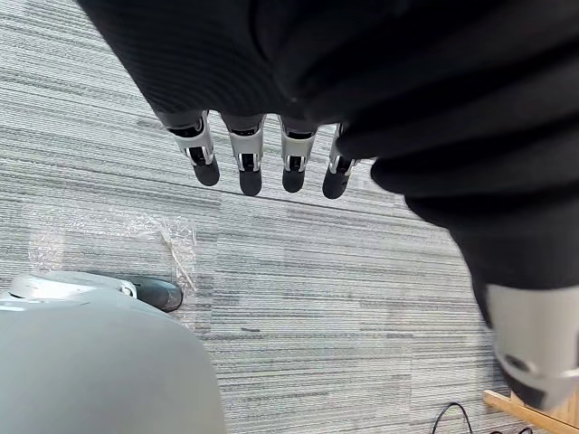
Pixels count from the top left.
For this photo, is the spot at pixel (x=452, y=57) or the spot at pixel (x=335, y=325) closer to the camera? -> The spot at pixel (x=452, y=57)
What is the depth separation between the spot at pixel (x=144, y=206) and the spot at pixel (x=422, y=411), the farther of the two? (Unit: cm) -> 20.5 cm
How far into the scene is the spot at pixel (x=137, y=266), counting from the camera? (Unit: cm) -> 53.5 cm
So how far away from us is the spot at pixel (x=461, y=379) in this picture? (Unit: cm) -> 80.2 cm
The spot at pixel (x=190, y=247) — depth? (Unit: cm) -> 56.8 cm
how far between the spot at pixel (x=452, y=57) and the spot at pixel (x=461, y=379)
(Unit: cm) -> 101.3 cm
